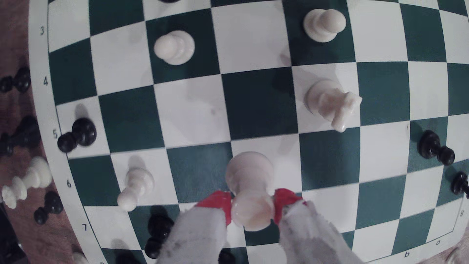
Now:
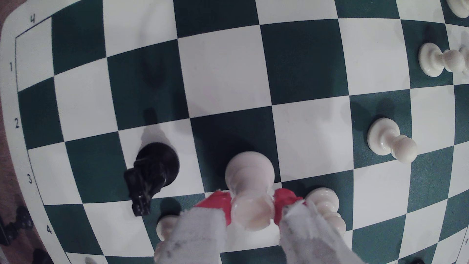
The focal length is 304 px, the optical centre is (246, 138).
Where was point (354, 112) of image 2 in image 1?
out of view
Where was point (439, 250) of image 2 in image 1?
[451, 129]
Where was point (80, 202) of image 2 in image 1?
[89, 34]
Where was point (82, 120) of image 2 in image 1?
out of view
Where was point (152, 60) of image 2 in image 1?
out of view
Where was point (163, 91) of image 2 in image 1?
out of view
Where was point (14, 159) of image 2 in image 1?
[32, 17]
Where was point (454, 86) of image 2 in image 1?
out of view
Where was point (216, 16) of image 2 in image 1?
out of view
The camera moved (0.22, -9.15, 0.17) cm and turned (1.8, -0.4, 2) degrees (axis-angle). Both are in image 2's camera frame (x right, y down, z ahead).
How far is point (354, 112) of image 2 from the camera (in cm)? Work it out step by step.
Match in image 1: out of view, so can't triangulate
Estimated depth ≈ 13.7 cm
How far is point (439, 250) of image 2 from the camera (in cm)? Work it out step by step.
Match in image 1: (451, 129)
Lens distortion: too large to triangulate
Estimated depth ≈ 16.4 cm
